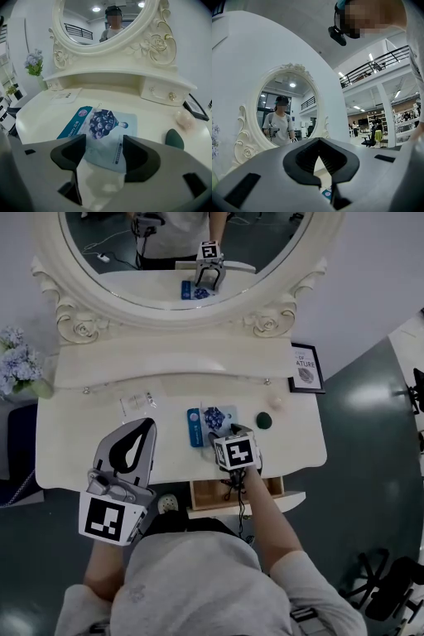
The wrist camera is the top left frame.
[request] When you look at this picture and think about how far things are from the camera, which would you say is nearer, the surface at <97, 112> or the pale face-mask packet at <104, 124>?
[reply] Closer: the pale face-mask packet at <104, 124>
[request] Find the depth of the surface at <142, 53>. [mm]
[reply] Around 175 mm.
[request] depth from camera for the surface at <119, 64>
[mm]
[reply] Depth: 230 mm.
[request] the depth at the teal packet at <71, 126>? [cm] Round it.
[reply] Maybe 13 cm.
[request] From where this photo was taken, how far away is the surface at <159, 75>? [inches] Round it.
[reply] 5 in, roughly.
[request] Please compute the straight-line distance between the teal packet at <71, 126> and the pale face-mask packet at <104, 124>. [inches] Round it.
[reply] Just about 3 in.
